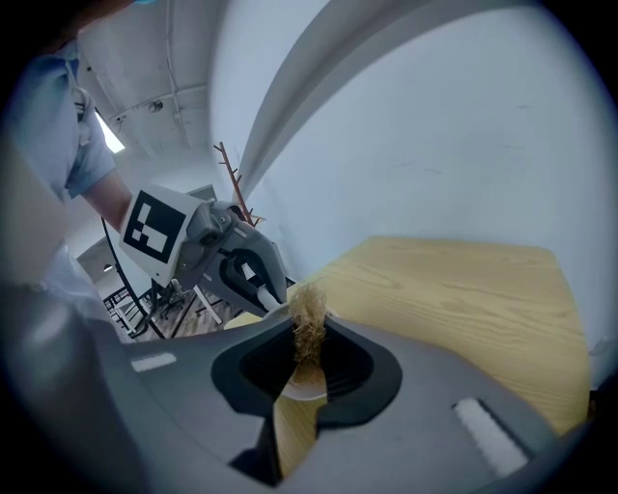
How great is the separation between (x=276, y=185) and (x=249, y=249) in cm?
101.0

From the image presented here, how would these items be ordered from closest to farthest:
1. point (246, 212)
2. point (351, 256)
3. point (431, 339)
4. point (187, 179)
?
1. point (431, 339)
2. point (351, 256)
3. point (246, 212)
4. point (187, 179)

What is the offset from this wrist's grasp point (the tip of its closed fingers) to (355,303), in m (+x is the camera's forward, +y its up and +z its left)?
(0.173, -0.069, -0.100)

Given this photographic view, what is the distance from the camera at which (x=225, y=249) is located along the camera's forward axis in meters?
0.15

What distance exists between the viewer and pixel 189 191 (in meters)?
2.33

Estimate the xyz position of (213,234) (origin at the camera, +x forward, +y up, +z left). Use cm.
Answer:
(12.6, 0.9, 9.3)

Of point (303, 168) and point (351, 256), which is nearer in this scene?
point (351, 256)

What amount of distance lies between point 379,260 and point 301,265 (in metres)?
1.00

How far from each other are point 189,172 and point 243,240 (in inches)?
138.65

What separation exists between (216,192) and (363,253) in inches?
124.61

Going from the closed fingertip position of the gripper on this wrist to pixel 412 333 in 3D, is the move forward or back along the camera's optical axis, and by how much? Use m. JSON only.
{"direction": "forward", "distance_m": 0.068}

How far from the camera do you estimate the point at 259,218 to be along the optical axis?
4.062 ft

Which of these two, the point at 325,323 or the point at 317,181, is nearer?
the point at 325,323

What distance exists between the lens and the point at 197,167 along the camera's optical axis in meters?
2.35

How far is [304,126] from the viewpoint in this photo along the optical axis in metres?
0.57

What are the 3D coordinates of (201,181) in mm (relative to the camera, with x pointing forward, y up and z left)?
(2431, 1272, 2219)

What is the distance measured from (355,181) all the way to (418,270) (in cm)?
39.0

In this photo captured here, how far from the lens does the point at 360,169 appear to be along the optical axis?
48.3 centimetres

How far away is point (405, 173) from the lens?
37.1cm

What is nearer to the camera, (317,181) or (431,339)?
(431,339)

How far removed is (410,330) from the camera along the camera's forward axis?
0.590 ft

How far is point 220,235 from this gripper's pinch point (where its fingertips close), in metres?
0.11

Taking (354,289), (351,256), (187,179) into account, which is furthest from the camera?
(187,179)

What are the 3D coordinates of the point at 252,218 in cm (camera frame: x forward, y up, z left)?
(122.2, 22.6, 50.9)

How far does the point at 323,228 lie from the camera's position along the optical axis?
32.23 inches

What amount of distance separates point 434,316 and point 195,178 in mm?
3654

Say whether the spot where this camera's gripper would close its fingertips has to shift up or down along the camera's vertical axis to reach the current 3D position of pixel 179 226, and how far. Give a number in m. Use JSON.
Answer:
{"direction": "up", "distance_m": 0.069}
